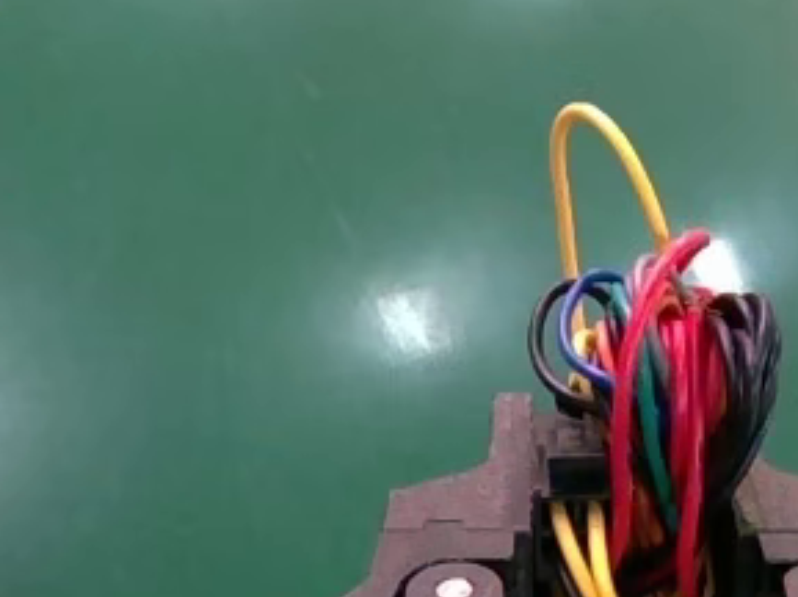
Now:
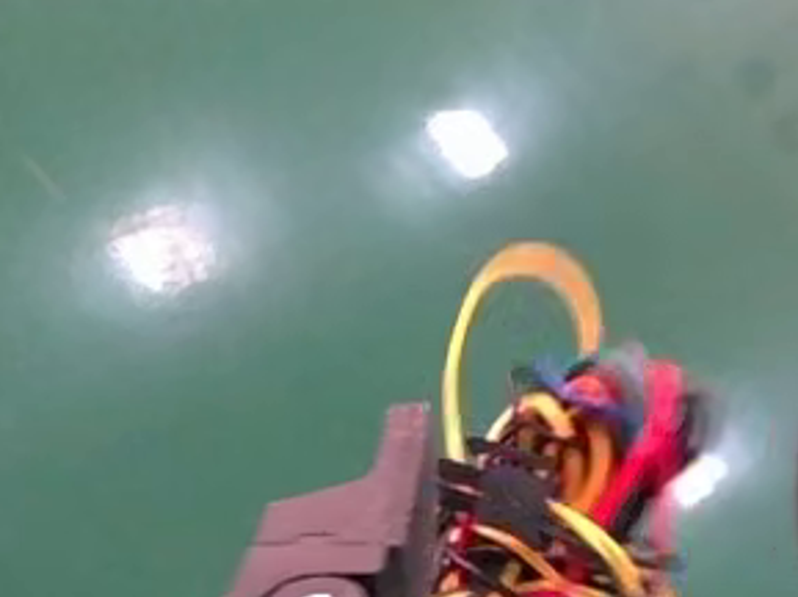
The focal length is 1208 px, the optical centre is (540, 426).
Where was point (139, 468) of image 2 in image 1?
[377, 492]
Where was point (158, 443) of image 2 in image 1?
[397, 474]
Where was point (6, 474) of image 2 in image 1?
[270, 472]
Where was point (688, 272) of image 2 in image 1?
out of view
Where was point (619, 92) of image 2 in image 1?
out of view
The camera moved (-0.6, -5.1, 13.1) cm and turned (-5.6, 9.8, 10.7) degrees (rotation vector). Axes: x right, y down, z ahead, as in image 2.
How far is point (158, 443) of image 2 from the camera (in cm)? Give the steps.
In image 1: (397, 474)
Lens distortion: small
Corrected for the turn = (397, 474) rotated by (5.6, -9.8, -10.7) degrees = (183, 402)
Parallax in y = 402 - 443 = -41 px
Pixels from centre = 402 - 426 = -24 px
Depth = (focal length * move down - pixels from centre * move ahead) / parallax = (1208 * (-5.1) - (-24) * 13.1) / (-41) = (-6160.8 - (-314.4)) / (-41) = -5846.4 / (-41) = 142.6 cm
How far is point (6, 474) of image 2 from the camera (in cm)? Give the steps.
In image 1: (270, 472)
Lens distortion: small
Corrected for the turn = (270, 472) rotated by (5.6, -9.8, -10.7) degrees = (47, 426)
Parallax in y = 426 - 474 = -48 px
Pixels from centre = 426 - 426 = 0 px
Depth = (focal length * move down - pixels from centre * move ahead) / parallax = (1208 * (-5.1) - 0 * 13.1) / (-48) = (-6160.8 - 0) / (-48) = -6160.8 / (-48) = 128.3 cm
